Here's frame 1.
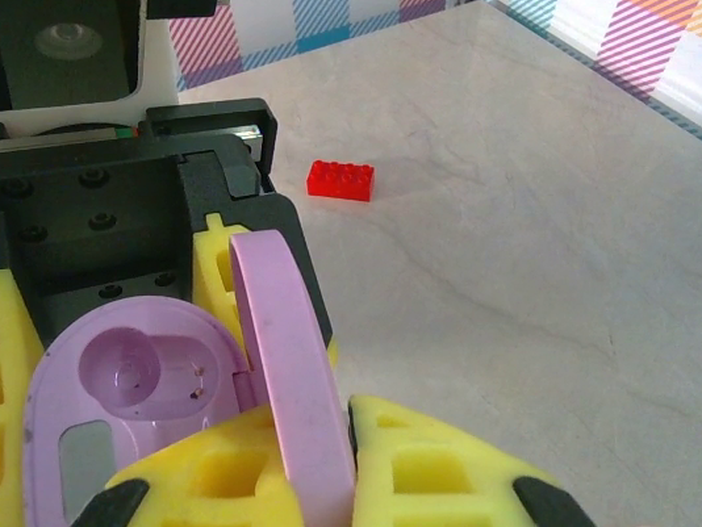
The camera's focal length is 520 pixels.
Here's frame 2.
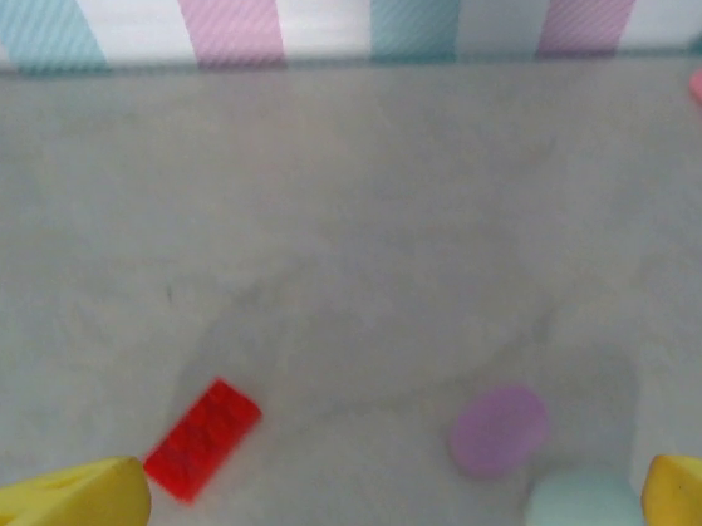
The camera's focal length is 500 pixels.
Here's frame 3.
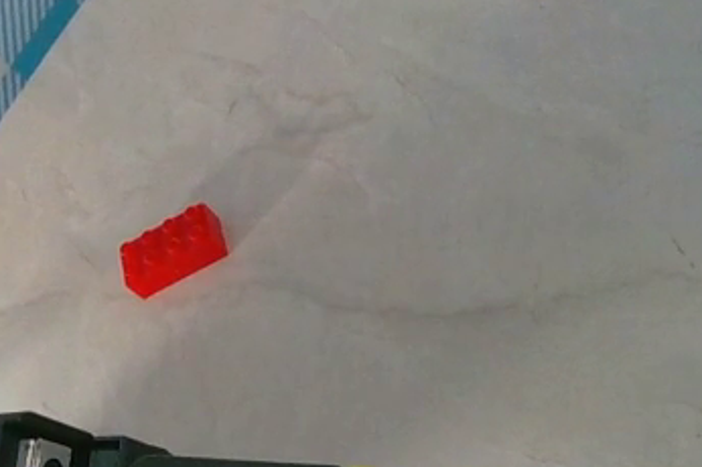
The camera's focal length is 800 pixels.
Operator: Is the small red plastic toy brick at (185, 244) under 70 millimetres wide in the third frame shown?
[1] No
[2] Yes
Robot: 2
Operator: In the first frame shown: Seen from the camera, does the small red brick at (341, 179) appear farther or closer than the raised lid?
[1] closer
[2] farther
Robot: 2
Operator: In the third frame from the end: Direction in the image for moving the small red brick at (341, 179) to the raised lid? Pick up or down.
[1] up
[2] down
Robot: 2
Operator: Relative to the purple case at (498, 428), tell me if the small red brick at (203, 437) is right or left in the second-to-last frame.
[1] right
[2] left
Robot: 2
